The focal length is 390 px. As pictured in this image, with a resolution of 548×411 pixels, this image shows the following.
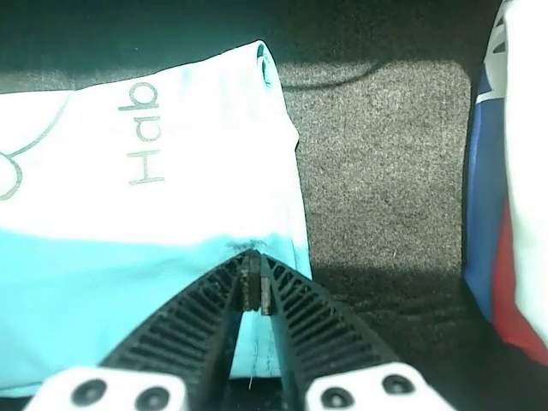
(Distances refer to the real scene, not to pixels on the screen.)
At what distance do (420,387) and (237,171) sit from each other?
0.130 m

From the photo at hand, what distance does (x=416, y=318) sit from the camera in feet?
0.606

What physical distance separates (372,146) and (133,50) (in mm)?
146

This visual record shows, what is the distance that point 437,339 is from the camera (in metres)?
0.182

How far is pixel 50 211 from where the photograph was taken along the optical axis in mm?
193

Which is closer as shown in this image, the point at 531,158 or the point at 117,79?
the point at 531,158

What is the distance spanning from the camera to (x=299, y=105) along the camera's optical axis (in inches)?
8.16

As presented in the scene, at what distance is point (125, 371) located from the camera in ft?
0.268

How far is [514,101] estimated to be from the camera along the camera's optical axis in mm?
152

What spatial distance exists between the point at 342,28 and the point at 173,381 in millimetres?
195

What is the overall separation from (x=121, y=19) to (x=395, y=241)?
0.198 metres

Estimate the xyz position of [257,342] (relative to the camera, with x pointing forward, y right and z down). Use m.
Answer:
(0.166, -0.005, 0.061)

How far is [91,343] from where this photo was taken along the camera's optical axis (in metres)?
0.170

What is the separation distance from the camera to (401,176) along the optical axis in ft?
0.640

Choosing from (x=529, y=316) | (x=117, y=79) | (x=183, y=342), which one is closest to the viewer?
(x=183, y=342)

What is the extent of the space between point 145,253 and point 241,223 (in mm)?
45

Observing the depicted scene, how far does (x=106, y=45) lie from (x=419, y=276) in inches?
8.40

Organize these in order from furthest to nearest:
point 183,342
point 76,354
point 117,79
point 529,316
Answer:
point 117,79
point 76,354
point 529,316
point 183,342

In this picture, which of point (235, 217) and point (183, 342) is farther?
point (235, 217)

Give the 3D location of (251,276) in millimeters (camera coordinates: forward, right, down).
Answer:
(125, -6, 25)

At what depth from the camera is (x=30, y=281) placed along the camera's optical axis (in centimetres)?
18.0

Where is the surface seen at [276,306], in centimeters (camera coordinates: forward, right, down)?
(10.9, 0.2, 3.0)
